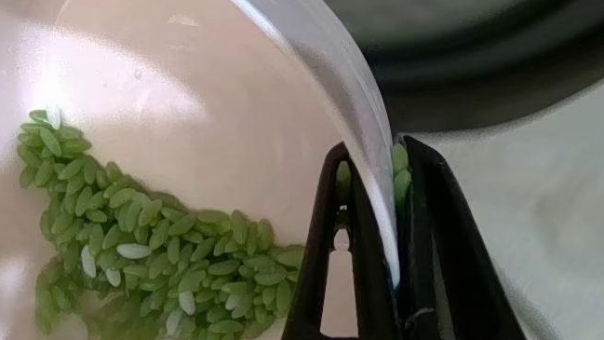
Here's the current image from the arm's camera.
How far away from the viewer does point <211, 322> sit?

In this image, the depth of point <211, 322> is roughly 18.9 centimetres.

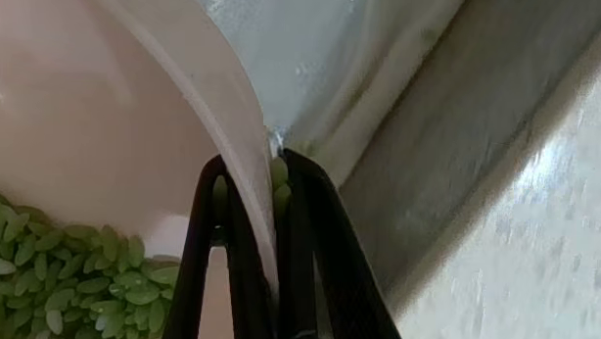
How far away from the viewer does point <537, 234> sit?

In this image, the depth of point <537, 234> is roughly 21.2 centimetres.

